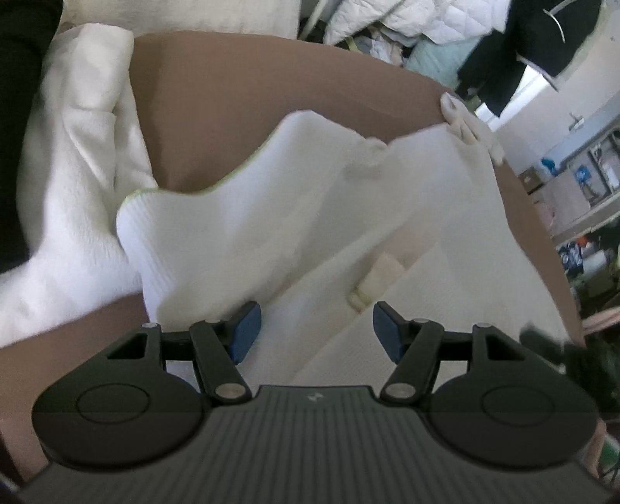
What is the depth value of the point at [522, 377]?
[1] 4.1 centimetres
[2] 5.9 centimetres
2
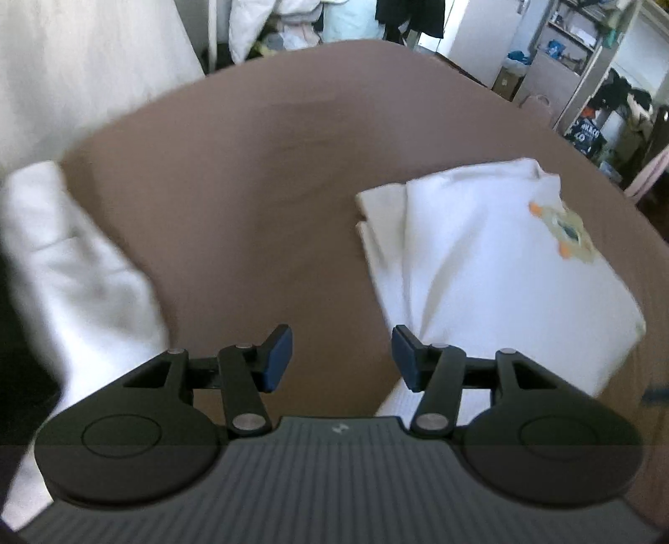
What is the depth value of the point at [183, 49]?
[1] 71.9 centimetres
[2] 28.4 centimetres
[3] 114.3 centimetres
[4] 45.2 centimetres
4
